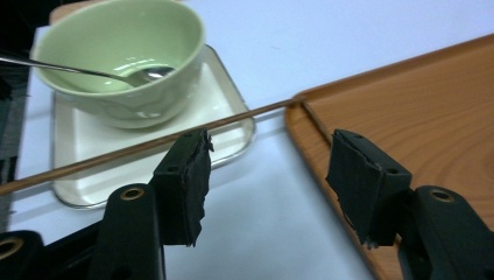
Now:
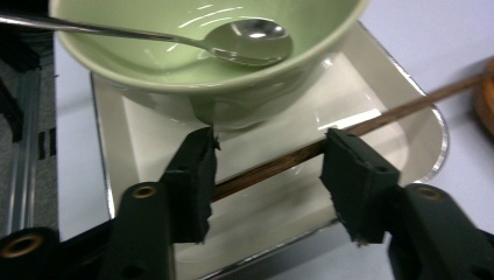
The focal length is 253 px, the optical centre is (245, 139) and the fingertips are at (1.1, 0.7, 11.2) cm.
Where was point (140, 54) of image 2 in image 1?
[87, 83]
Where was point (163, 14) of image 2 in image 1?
[104, 61]
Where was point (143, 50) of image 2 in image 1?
[90, 82]
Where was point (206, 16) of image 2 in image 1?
[131, 65]
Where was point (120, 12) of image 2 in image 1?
[77, 58]
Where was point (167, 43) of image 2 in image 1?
[104, 78]
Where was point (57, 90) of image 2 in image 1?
[28, 105]
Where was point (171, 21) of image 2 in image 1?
[109, 66]
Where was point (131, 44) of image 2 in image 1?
[82, 78]
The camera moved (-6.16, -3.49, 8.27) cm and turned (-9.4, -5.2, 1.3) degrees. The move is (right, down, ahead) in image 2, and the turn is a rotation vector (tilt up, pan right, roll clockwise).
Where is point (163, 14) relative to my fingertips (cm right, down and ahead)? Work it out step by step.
Match in image 1: (104, 61)
Lens distortion: small
Without the rotation = (104, 61) rotated by (9.4, 5.2, -1.3) degrees = (123, 21)
Disparity in x = 123 - 163 = -40 px
Pixels from centre = 123 - 245 = -122 px
Depth = (focal length * move right - pixels from centre * move ahead) / disparity = (253 * (-6.16) - (-122) * 8.27) / (-40) = (-1558.48 - (-1008.94)) / (-40) = -549.54 / (-40) = 13.7 cm
Right of the camera = (x - centre x) * depth / focal length = (163 - 245) * 13.7 / 253 = -4.4 cm
Down from the camera = (y - centre y) * depth / focal length = (14 - 139) * 13.7 / 253 = -6.8 cm
From the fingertips = (right, down, depth) - fingertips = (-4.4, -6.8, 13.7) - (1.1, 0.7, 11.2) = (-5.5, -7.5, 2.5) cm
Between the fingers? no
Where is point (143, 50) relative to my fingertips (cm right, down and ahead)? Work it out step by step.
Match in image 1: (90, 82)
Lens distortion: small, but the shift is too small to rely on once the turn is undone
Depth ≈ 13.4 cm
Right of the camera = (x - centre x) * depth / focal length = (143 - 245) * 13.4 / 253 = -5.4 cm
Down from the camera = (y - centre y) * depth / focal length = (50 - 139) * 13.4 / 253 = -4.7 cm
From the fingertips = (right, down, depth) - fingertips = (-5.4, -4.7, 13.4) - (1.1, 0.7, 11.2) = (-6.5, -5.4, 2.2) cm
Between the fingers? no
